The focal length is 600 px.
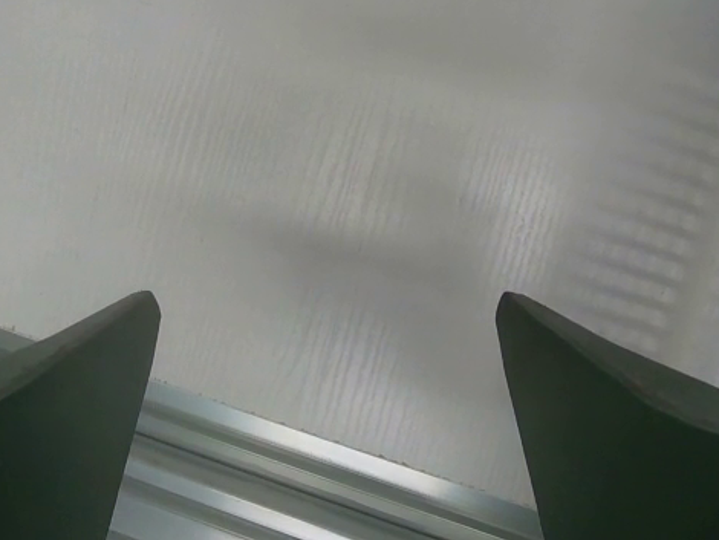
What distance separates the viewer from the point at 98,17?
269mm

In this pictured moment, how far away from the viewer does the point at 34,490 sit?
3.54 inches

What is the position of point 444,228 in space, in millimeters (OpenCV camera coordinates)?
(38, -20, 270)

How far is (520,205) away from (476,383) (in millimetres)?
82

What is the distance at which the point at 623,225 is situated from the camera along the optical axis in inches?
10.48

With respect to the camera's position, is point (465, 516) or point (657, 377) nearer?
point (657, 377)

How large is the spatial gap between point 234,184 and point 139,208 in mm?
48

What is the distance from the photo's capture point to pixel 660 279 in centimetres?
26.6

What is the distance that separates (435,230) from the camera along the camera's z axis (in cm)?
27.0

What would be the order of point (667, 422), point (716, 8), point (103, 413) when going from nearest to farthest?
point (667, 422)
point (103, 413)
point (716, 8)

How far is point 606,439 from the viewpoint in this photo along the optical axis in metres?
0.096

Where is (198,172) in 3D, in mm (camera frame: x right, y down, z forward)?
(-75, -46, 273)

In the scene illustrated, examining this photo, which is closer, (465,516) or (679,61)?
(679,61)

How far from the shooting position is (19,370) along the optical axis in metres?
0.093

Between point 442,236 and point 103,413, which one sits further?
point 442,236

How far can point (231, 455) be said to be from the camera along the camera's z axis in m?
0.287

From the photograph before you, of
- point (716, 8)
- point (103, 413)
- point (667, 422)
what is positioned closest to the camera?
point (667, 422)

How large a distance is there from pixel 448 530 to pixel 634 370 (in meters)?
0.212

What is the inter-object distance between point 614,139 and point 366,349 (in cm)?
14.3

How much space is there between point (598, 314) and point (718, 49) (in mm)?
124

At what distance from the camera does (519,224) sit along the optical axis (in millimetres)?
268

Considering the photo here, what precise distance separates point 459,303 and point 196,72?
6.32 inches

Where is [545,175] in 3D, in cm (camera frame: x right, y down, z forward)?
(8.2, -4.3, 26.6)
